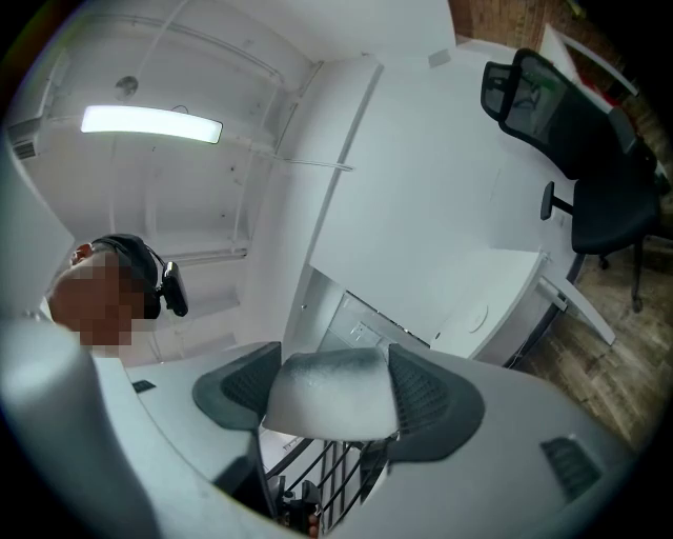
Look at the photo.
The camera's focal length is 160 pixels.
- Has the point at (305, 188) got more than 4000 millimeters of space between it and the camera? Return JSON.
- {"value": false}
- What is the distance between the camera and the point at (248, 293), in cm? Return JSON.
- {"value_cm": 274.7}
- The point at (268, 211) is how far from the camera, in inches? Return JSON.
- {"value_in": 79.2}
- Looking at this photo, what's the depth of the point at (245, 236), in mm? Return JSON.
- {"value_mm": 2330}
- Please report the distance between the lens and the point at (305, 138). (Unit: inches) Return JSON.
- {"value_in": 57.9}
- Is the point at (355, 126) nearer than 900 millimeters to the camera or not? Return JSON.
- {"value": false}
